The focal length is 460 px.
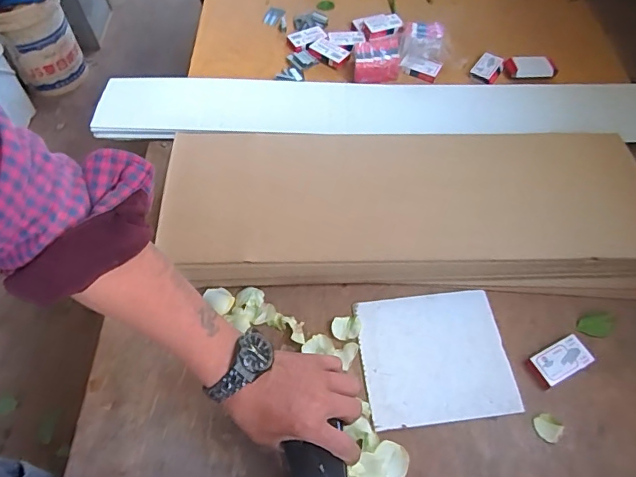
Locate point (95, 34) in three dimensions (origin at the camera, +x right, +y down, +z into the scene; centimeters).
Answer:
(-88.0, -80.9, 182.5)

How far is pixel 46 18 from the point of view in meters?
1.568

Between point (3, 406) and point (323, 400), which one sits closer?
point (323, 400)

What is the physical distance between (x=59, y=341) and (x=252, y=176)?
3.119 feet

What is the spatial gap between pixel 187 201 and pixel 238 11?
50.9 centimetres

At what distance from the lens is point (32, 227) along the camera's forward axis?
0.327 meters

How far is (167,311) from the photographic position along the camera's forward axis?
386mm

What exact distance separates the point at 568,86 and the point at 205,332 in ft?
2.435

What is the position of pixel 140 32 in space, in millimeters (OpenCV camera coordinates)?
(-793, -922, 2057)

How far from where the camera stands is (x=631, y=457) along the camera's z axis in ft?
1.639

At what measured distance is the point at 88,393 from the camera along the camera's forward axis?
52.0 cm

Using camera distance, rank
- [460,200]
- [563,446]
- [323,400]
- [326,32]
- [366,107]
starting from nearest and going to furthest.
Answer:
1. [323,400]
2. [563,446]
3. [460,200]
4. [366,107]
5. [326,32]

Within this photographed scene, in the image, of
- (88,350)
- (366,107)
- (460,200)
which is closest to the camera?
(460,200)

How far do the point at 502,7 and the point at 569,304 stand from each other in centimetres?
67.0

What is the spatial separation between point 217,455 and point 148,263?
23.8cm

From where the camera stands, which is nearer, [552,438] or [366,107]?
[552,438]

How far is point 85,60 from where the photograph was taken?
1764 millimetres

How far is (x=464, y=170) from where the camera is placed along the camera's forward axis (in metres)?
0.618

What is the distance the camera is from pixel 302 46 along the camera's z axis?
32.98 inches

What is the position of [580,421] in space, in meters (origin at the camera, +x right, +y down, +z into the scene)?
(0.294, 0.205, 0.513)

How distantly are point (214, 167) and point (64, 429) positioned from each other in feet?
2.758

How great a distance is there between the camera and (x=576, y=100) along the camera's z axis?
0.775 metres

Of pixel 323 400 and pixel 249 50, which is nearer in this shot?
pixel 323 400
